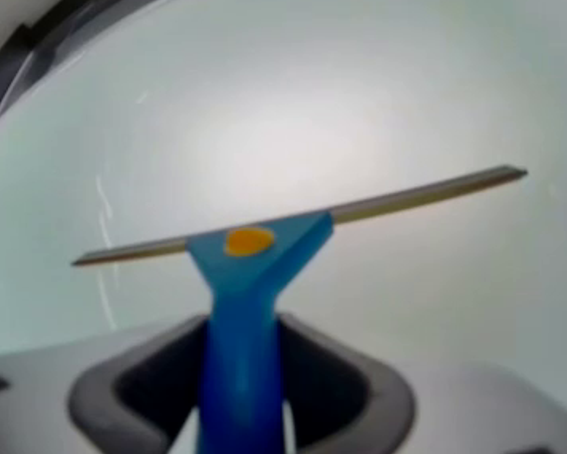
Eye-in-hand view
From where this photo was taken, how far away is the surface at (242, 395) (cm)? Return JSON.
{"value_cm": 8.1}
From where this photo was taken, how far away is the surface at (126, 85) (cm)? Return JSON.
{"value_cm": 23.4}
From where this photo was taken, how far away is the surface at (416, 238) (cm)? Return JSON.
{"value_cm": 14.2}
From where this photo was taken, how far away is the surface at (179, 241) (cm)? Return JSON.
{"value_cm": 16.8}
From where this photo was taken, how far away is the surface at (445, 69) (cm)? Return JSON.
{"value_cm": 16.4}
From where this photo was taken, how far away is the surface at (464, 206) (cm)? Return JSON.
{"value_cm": 14.0}
